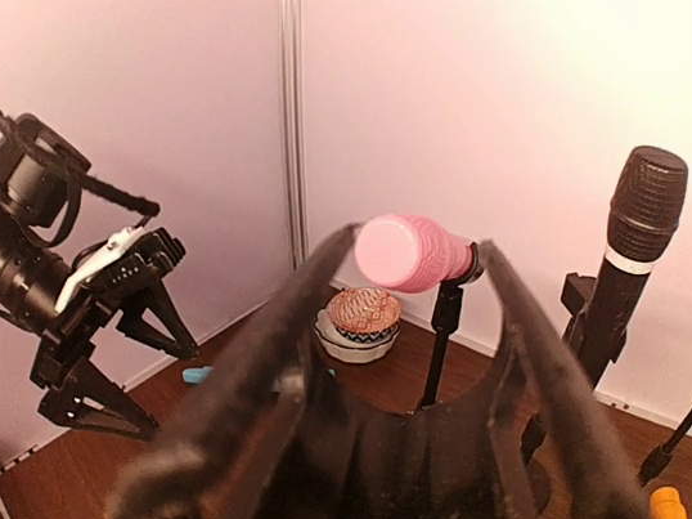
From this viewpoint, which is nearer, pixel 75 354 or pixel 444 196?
pixel 75 354

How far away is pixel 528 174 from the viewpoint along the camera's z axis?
0.56 m

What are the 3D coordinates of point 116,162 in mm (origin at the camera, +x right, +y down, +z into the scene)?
(-330, -134, 556)

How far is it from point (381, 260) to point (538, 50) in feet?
1.45

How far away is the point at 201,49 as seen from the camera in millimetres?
596

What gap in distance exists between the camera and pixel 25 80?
1.339ft

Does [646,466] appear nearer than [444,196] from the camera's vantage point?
Yes

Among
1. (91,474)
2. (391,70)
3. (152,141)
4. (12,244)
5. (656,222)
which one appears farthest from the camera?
(391,70)

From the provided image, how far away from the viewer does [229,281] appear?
2.651ft

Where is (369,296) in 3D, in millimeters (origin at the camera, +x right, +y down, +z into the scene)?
(41, 64, 747)

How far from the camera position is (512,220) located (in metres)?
0.61

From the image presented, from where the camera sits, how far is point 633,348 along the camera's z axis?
550 millimetres

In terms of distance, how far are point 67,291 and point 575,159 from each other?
1.880 ft

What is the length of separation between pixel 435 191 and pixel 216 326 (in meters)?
0.48

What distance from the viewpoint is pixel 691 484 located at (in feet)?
1.38

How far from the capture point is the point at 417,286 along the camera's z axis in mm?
221

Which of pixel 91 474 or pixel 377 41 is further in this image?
pixel 377 41

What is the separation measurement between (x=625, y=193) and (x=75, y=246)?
0.64 meters

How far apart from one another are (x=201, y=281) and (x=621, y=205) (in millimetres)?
687

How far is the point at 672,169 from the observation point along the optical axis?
0.611 feet

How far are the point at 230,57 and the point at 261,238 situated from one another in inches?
13.76

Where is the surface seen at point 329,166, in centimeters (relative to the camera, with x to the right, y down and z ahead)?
(-3.0, -17.0, 79.5)

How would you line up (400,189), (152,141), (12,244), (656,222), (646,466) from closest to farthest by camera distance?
(656,222) < (12,244) < (646,466) < (152,141) < (400,189)
